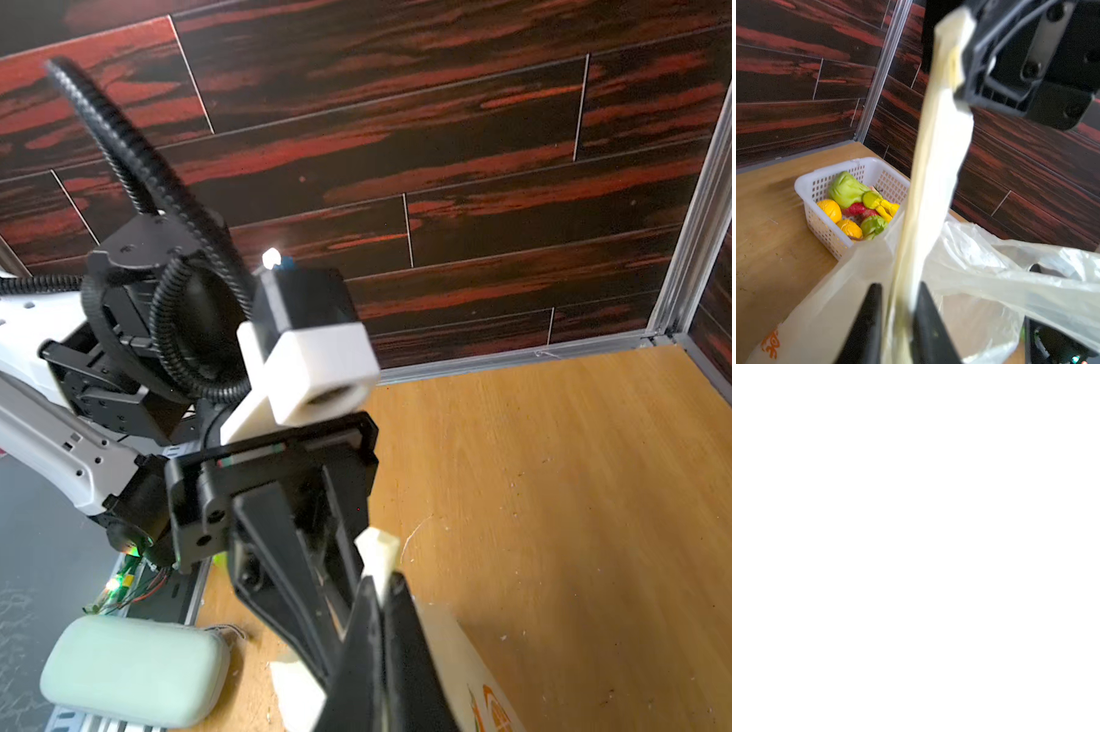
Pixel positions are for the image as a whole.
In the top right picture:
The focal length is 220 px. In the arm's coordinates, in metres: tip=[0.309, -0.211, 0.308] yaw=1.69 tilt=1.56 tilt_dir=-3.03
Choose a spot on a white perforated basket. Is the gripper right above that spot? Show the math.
White perforated basket: pixel (818, 189)
Going straight down, the gripper lands at: (894, 298)
Offset right in the picture ≈ -0.089 m
Offset up in the picture ≈ 0.344 m
Picture right, in the arm's axes = (cos(yaw), sin(yaw)) = (cos(1.69), sin(1.69)) = (-0.119, 0.993)
Picture up, in the arm's axes = (-sin(yaw), cos(yaw)) = (-0.993, -0.119)
Move = offset right × picture right + offset up × picture up = -0.089 × (-0.119, 0.993) + 0.344 × (-0.993, -0.119) = (-0.331, -0.129) m
Target = tip + move = (0.309, -0.211) + (-0.331, -0.129) = (-0.022, -0.340) m
Distance to move = √((-0.331)² + (-0.129)²) = 0.355 m
Lined up (within 0.02 m)? 0.355 ≥ 0.02, so no
